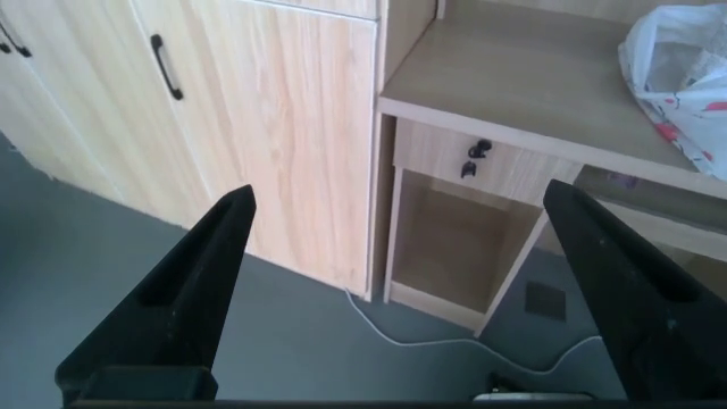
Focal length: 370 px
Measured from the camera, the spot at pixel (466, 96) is 57.5 cm away.
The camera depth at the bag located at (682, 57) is 64.3 cm.
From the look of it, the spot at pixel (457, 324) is 103.9 cm from the camera.
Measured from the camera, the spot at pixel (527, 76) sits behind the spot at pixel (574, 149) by 10.4 cm.
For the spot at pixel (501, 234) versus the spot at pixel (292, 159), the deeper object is the spot at pixel (501, 234).
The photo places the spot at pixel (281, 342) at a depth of 102.2 cm.
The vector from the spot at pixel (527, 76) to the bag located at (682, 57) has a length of 28.8 cm.
